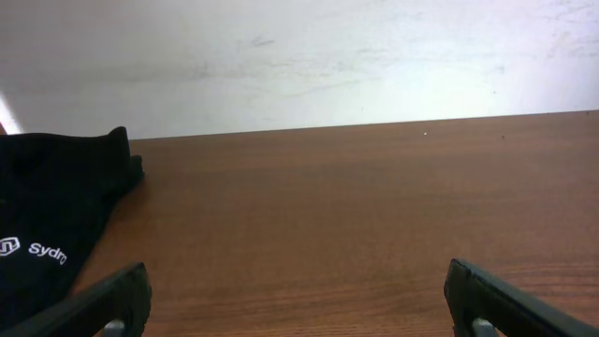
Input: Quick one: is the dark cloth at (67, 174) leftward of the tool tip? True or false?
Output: true
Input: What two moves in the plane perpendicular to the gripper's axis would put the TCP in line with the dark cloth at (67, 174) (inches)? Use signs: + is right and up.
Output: [-11.7, -4.1]
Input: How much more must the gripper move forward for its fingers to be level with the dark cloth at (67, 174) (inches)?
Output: 10.7
